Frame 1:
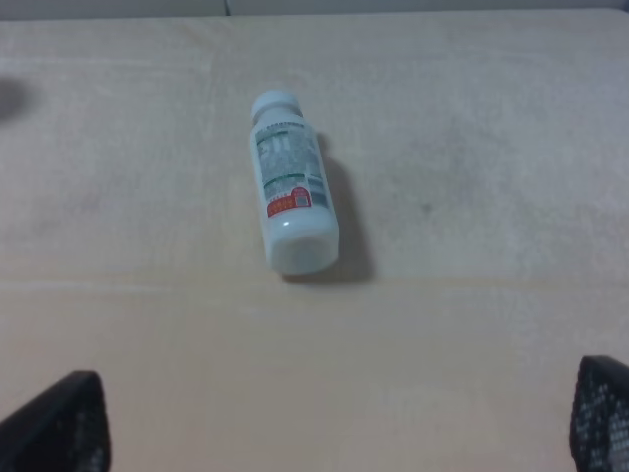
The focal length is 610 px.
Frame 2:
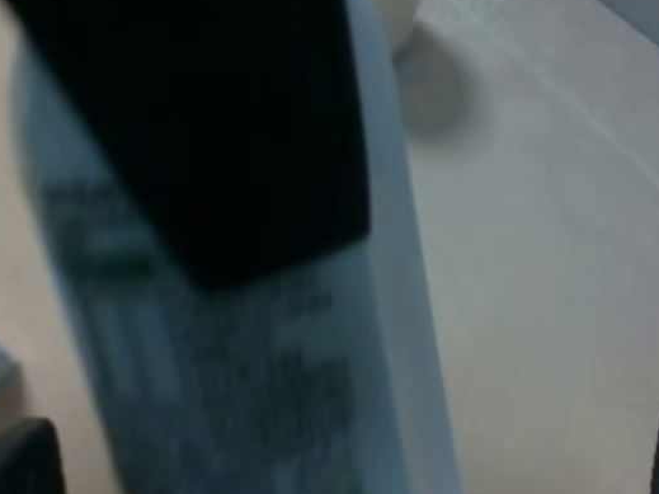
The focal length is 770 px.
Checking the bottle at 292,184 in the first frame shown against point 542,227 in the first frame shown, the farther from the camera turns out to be point 542,227 in the first frame shown.
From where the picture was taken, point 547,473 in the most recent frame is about 37.0 centimetres away.
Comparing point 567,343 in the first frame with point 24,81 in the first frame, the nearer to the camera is point 567,343 in the first frame.
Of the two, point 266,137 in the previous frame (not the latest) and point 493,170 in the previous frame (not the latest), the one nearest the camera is point 266,137 in the previous frame (not the latest).
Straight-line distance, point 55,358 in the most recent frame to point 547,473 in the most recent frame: 23.7 centimetres.
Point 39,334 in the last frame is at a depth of 36.1 centimetres.
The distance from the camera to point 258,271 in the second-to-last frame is 45.4 centimetres.
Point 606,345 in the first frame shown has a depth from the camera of 41.7 centimetres.
